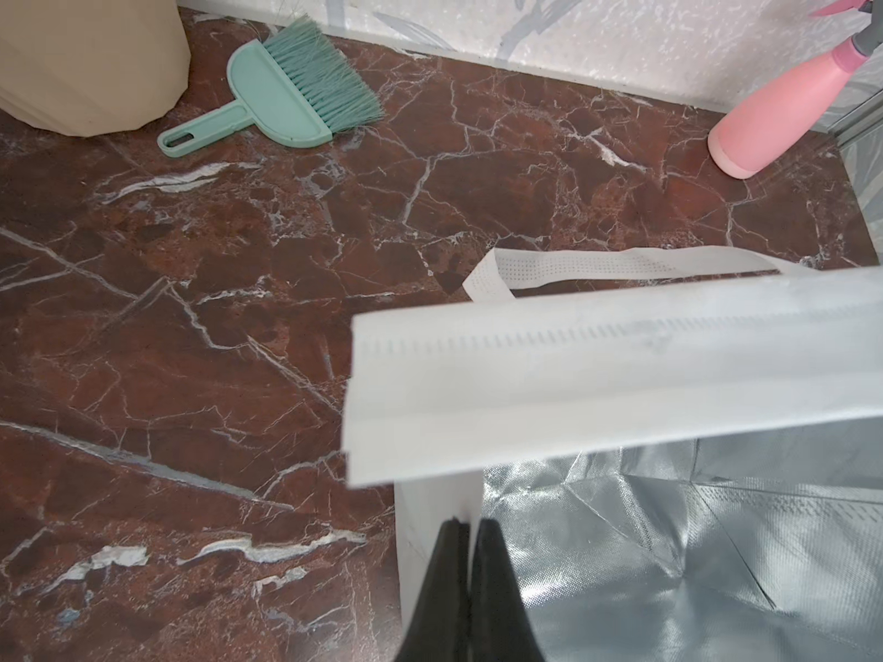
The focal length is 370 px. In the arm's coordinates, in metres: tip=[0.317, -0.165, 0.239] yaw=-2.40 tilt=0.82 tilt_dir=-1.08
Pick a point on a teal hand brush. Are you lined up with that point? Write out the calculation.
Teal hand brush: at (302, 92)
Spot straight below the gripper: (399, 484)
Error right in the image ~ -0.116 m
Error up in the image ~ 0.344 m
Image right, in the arm's axes = (cos(yaw), sin(yaw)) = (cos(-2.40), sin(-2.40)) = (-0.737, -0.675)
Image up, in the arm's axes = (-sin(yaw), cos(yaw)) = (0.675, -0.737)
Move = error right * image right + error up * image up = -0.116 * (-0.737, -0.675) + 0.344 * (0.675, -0.737) = (0.318, -0.175) m
Goal = tip + move = (0.317, -0.165) + (0.318, -0.175) = (0.635, -0.340) m
Distance to move = sqrt(0.318**2 + (-0.175)**2) = 0.363 m
Lined up (within 0.02 m)? 0.363 >= 0.02, so no
